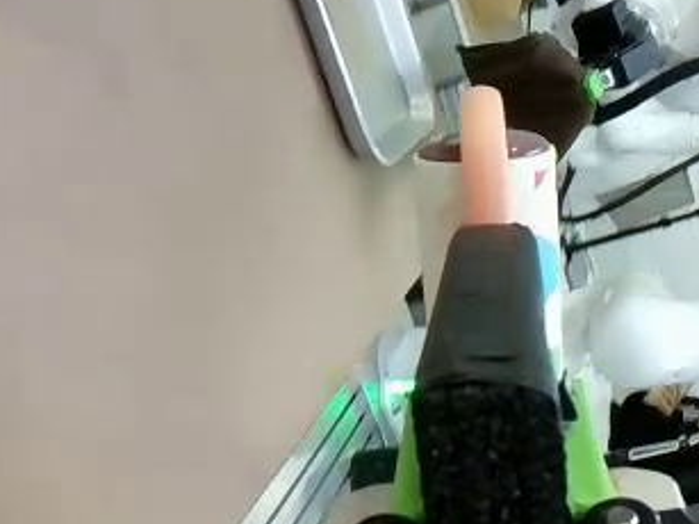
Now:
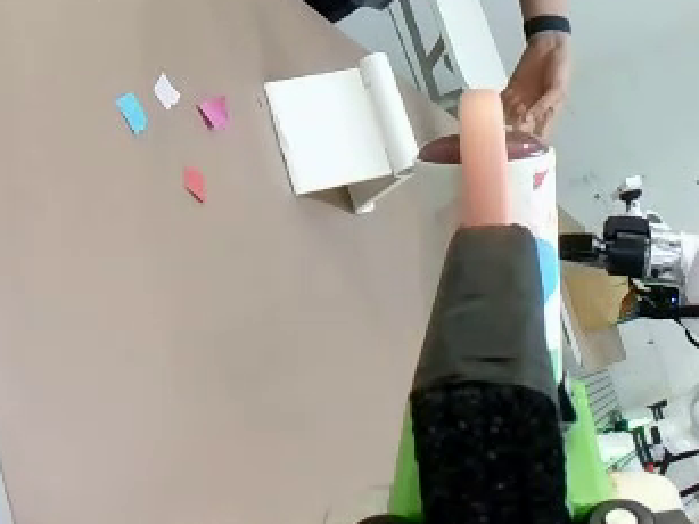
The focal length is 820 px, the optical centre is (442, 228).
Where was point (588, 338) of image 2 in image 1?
[482, 29]
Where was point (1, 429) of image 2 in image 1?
out of view
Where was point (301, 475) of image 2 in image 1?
out of view
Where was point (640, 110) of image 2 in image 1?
out of view
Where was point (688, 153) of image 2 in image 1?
out of view
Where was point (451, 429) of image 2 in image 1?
on the gripper
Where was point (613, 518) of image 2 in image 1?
on the gripper
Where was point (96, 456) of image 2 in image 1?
out of view
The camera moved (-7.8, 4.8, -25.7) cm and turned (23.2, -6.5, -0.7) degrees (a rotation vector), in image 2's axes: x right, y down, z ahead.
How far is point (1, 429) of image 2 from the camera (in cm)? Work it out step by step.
Same point in image 1: out of view, so can't triangulate
Estimated depth ≈ 30.6 cm
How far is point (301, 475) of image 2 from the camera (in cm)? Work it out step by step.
Same point in image 1: out of view, so can't triangulate
Estimated depth ≈ 52.3 cm
